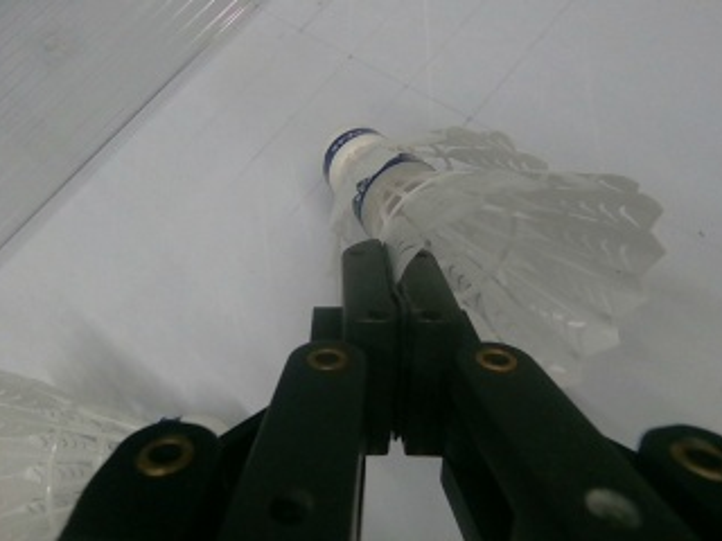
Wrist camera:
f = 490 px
Question: Which object has the greater depth, the spot at pixel (542, 127) or the spot at pixel (429, 499)?
Answer: the spot at pixel (542, 127)

Question: Give the depth of the spot at pixel (646, 93) relative to the camera. (Unit: centimetres)
Answer: 18.0 cm

Question: Length of the straight line joining the spot at pixel (400, 71) and the spot at pixel (389, 490) in centimetres?
Answer: 15.8 cm

Question: How far into the scene is the spot at pixel (307, 253), counting from the camera in centimetres?
Answer: 17.8 cm

Question: Which is further off, the spot at pixel (389, 490) or the spot at pixel (195, 145)?
Answer: the spot at pixel (195, 145)

Question: What's the z-distance of the spot at pixel (400, 71) from the camera in centimetres?
Answer: 20.2 cm

